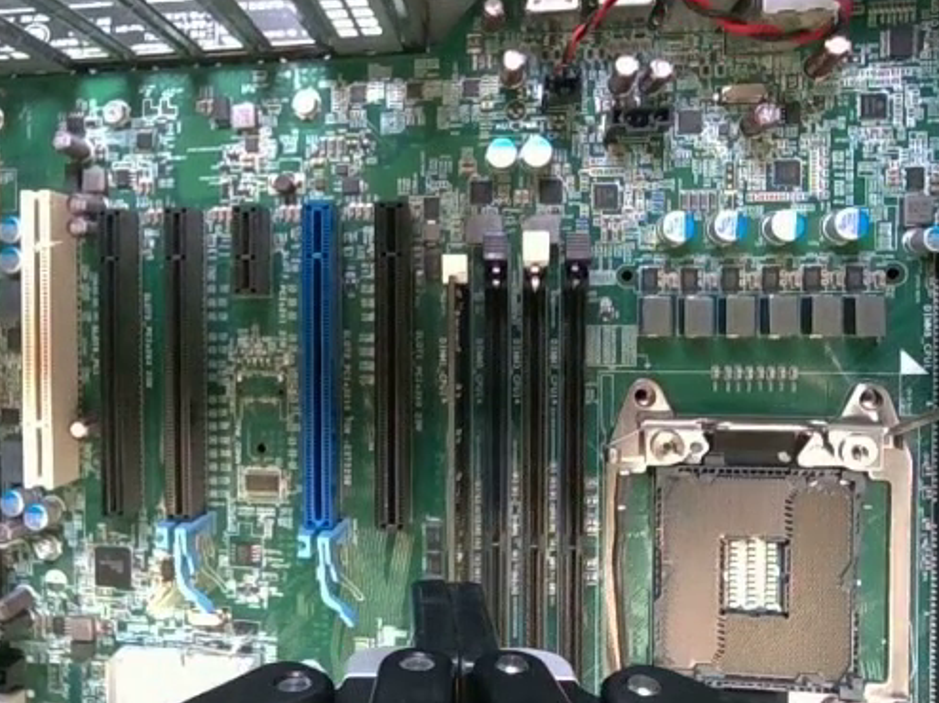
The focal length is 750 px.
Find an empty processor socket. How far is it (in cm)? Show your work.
Position in the image: (761, 572)
Opposite edges: (752, 684), (760, 467)
Apparent span = √((760 - 752)² + (684 - 467)²) = 217 px
Real span ≈ 5.8 cm
Depth = focal length × real span / apparent span = 750 × 5.8 / 217 = 20.0 cm
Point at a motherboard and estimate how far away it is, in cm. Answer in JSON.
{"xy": [257, 426], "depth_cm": 22.0}
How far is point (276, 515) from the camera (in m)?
0.219
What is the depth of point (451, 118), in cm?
20.9
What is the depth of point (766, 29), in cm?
18.0
